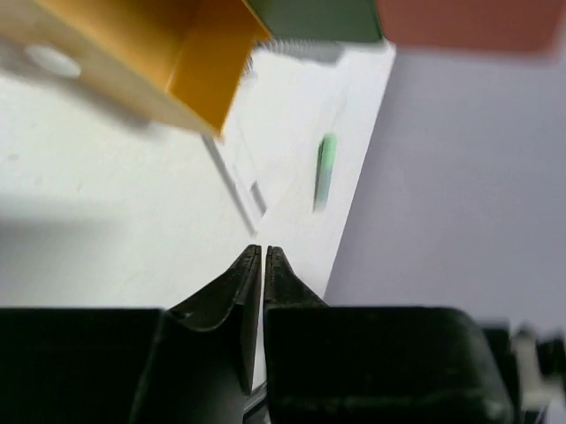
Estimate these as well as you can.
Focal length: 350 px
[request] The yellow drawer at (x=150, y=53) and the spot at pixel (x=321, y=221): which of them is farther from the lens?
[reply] The spot at pixel (x=321, y=221).
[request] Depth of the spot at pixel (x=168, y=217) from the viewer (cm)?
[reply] 29.0 centimeters.
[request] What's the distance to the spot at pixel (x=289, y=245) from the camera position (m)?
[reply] 0.512 meters.
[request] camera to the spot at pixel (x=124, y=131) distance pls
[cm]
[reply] 23.4 centimeters.
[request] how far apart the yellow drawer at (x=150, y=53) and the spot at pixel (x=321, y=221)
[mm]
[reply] 396 millimeters.
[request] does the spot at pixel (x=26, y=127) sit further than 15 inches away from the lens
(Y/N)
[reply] N.
